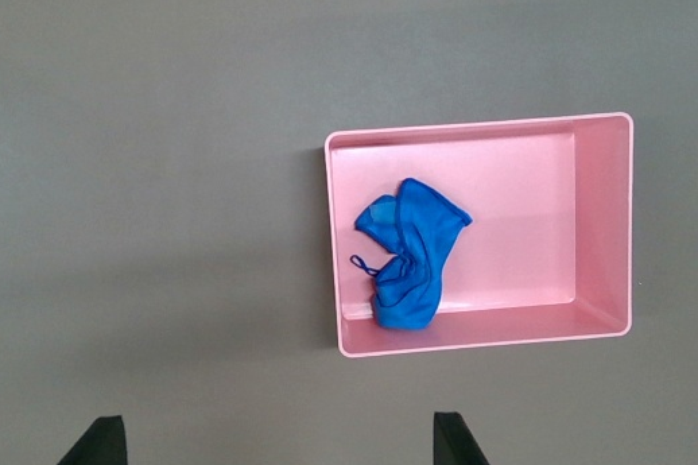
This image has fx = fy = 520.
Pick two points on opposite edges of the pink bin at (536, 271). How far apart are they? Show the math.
Actual size: about 33.5 cm
Opposite edges: (331, 245), (631, 225)
Size in pixels = sqrt((631 - 331)^2 + (245 - 225)^2) = 301 px
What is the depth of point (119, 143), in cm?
62.7
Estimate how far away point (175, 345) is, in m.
0.664
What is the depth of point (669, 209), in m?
0.645
